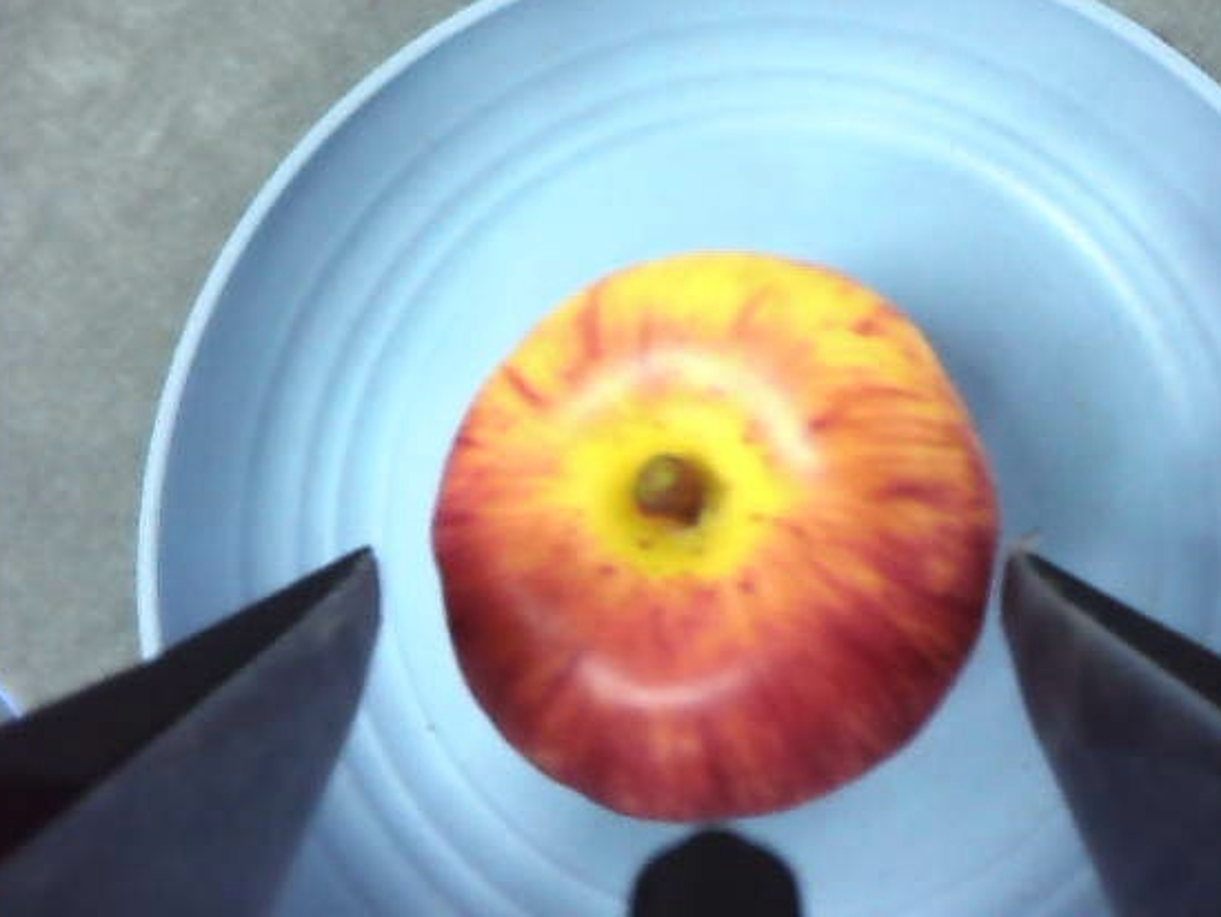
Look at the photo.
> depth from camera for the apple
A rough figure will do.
4in
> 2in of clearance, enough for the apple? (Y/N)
N
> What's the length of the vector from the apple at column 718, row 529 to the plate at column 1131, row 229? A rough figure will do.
4in
